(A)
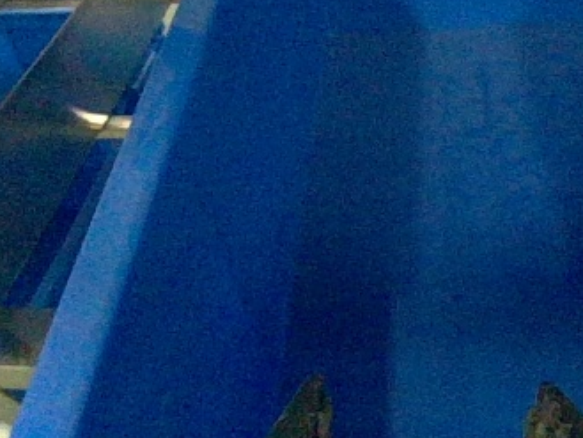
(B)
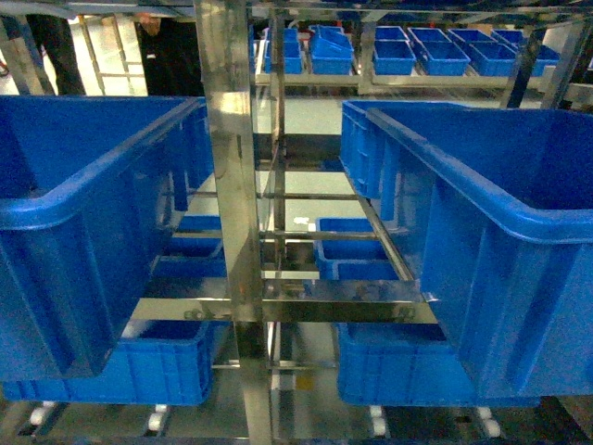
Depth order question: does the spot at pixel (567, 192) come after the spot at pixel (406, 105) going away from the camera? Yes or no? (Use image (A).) No
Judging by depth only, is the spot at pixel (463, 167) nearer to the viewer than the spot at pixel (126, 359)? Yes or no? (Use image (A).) No
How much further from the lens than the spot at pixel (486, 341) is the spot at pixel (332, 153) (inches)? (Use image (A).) Approximately 4.5 in.
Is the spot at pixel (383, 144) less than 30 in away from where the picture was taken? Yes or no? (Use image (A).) Yes
